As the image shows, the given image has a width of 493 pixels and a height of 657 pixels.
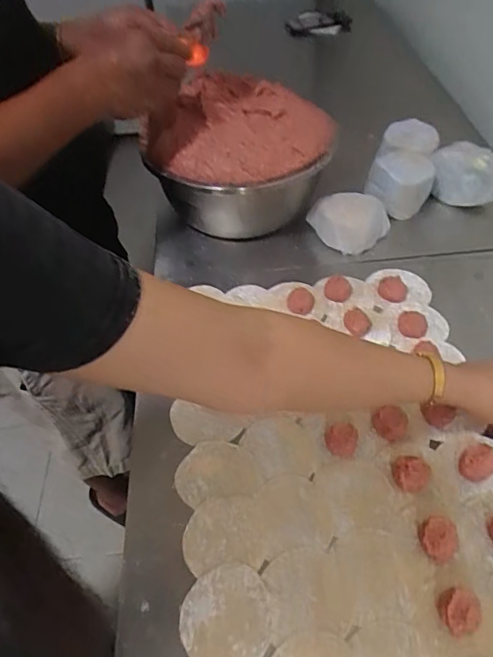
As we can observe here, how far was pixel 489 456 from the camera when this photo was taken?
502 millimetres

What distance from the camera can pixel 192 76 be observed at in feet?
2.38

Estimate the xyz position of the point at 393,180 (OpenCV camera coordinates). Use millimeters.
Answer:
(212, -215, 722)

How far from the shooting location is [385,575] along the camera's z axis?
447mm

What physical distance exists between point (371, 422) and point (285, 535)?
0.480 ft

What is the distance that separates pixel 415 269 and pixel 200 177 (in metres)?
0.32

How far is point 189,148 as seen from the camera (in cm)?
68.6

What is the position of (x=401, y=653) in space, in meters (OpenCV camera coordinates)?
(0.127, 0.266, 0.409)

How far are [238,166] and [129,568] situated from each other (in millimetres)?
485

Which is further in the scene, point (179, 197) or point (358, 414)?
point (179, 197)

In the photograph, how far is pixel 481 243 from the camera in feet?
2.27

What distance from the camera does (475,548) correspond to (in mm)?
456

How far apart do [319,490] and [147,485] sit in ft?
0.58

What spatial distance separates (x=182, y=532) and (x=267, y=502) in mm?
88

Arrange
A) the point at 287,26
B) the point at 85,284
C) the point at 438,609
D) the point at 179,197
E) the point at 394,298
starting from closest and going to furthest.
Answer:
the point at 85,284
the point at 438,609
the point at 394,298
the point at 179,197
the point at 287,26

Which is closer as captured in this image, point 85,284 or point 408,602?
point 85,284

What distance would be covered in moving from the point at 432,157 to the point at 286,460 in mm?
504

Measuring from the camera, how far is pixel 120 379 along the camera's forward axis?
295 millimetres

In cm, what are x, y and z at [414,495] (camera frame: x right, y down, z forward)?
(16.5, 16.4, 48.9)

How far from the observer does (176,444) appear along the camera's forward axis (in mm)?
541

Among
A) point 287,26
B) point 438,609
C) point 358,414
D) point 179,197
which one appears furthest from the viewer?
point 287,26

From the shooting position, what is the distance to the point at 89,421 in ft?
2.96

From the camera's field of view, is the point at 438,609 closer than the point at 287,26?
Yes
